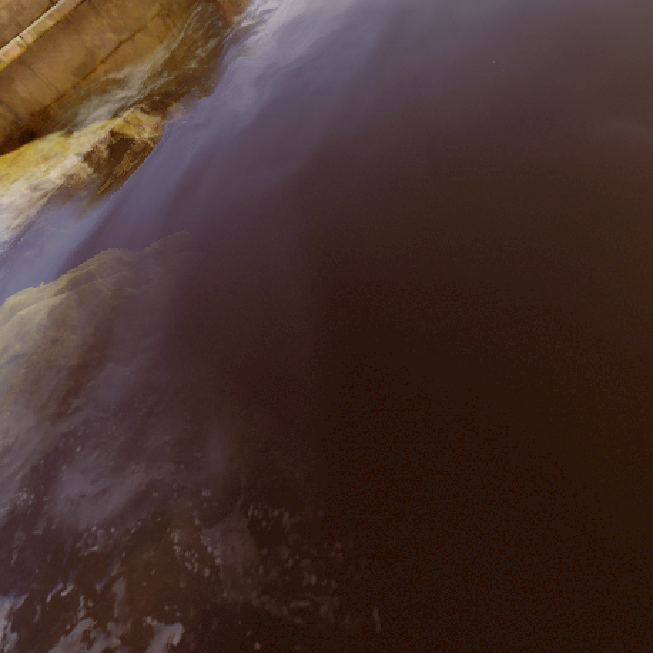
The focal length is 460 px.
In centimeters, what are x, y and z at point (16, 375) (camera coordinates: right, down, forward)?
(-226, 38, 351)

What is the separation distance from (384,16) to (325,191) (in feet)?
10.7

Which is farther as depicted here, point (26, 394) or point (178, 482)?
point (26, 394)

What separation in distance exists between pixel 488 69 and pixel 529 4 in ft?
3.08

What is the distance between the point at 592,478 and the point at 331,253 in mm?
2388

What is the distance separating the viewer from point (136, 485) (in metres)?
2.70

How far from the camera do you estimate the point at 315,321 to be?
124 inches

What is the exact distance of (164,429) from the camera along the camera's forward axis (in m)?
3.17

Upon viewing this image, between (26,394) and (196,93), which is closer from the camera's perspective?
(26,394)

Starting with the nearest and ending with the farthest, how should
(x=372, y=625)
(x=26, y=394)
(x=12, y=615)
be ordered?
(x=372, y=625) < (x=12, y=615) < (x=26, y=394)

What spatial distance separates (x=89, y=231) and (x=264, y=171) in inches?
106

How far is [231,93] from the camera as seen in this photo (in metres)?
7.01

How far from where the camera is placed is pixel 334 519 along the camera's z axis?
7.17 ft

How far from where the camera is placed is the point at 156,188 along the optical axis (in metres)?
6.20

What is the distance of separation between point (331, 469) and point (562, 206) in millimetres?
2051

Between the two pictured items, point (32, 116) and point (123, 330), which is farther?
point (32, 116)

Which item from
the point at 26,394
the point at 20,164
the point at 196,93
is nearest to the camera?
the point at 26,394

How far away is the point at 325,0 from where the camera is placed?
7114 millimetres

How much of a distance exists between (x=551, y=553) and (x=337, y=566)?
0.94 metres

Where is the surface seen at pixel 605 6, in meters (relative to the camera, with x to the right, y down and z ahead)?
(2.24, -2.53, 3.76)

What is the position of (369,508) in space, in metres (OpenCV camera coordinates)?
(0.22, 0.89, 2.13)

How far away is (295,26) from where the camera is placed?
706 centimetres

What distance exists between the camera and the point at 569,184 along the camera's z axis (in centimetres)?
278
